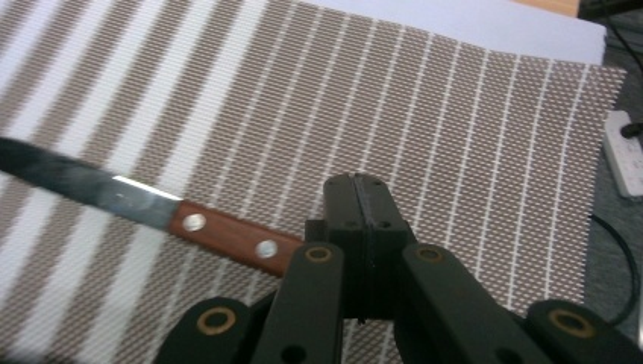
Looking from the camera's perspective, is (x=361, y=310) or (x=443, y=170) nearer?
(x=361, y=310)

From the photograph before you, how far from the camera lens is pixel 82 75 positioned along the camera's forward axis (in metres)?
0.142

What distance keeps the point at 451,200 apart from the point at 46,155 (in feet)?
0.530

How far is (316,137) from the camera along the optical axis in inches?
5.35

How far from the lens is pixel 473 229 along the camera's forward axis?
0.418ft

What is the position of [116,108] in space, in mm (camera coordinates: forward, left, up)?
(138, 86, 31)

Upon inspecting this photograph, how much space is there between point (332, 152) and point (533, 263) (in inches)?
3.46

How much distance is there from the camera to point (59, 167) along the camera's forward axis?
0.129 metres

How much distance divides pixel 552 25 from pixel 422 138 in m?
0.089

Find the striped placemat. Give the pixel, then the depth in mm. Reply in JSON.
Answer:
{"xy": [472, 137], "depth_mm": 137}

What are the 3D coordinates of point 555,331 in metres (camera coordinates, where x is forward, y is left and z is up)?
(0.053, -0.038, -0.024)

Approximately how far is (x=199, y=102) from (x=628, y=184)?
1.016 meters

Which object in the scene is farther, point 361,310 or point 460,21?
point 460,21

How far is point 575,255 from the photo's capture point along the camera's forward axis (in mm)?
126

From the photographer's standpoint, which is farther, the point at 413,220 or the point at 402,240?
the point at 413,220

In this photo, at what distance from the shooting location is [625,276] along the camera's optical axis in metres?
0.763

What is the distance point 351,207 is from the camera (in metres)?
0.087

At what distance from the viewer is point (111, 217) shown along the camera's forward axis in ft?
0.412
